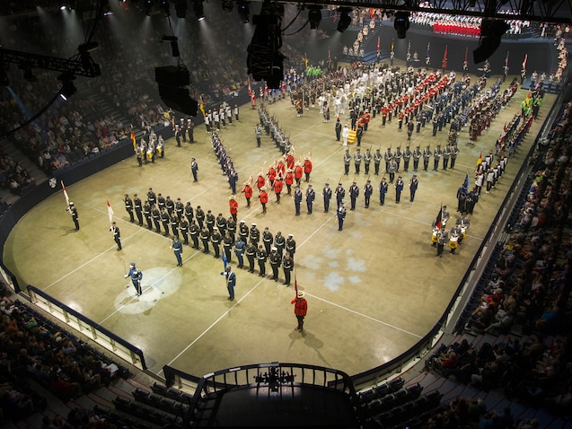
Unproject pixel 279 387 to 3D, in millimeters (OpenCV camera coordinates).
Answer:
(-103, 2799, 8249)

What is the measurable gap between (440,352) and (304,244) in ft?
20.2

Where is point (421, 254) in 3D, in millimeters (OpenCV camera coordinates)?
(4122, 1212, 15453)

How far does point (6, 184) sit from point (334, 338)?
14.0 meters

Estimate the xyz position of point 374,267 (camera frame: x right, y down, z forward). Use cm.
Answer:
(260, 156, 1486)

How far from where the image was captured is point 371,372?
10.4m

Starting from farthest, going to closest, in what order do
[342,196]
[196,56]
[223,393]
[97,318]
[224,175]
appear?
1. [196,56]
2. [224,175]
3. [342,196]
4. [97,318]
5. [223,393]

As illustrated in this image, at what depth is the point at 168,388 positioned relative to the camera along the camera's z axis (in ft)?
35.7

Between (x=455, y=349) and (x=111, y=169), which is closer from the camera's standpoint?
(x=455, y=349)

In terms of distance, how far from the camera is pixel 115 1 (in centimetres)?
2754

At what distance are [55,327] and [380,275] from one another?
8.63 meters

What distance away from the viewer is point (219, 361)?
11.6 m

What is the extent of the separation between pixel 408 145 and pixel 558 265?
12.1 m

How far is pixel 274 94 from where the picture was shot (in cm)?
3111

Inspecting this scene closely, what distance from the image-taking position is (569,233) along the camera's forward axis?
13.8 metres

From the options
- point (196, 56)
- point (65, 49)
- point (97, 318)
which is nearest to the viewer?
point (97, 318)

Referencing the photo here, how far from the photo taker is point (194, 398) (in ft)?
25.5

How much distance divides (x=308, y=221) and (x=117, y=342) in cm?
778

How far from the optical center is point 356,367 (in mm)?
11420

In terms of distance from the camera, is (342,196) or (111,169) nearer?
(342,196)

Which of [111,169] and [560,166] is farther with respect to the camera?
[111,169]

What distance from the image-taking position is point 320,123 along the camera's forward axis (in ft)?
89.1

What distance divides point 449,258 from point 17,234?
14307 millimetres
